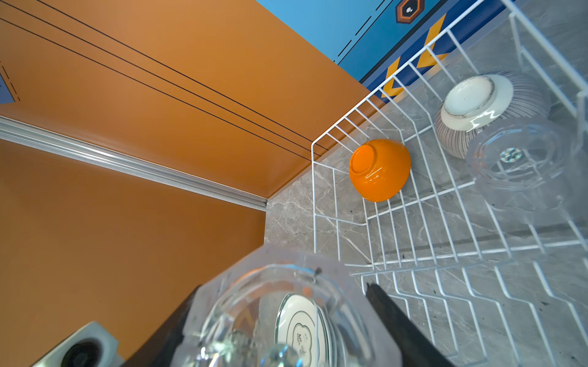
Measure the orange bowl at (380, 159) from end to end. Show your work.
Physical size ≈ 10.4 cm
Edges: (380, 139), (380, 201)
Apparent size = 201 - 139 = 62 px
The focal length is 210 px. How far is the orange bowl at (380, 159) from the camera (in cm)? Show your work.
Distance = focal length · physical size / apparent size = 210 · 10.4 / 62 = 35.2 cm
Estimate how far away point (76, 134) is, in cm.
61.1
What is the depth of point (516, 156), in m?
0.18
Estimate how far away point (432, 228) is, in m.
0.32
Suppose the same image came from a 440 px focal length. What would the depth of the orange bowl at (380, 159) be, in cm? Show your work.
Distance = focal length · physical size / apparent size = 440 · 10.4 / 62 = 73.8 cm
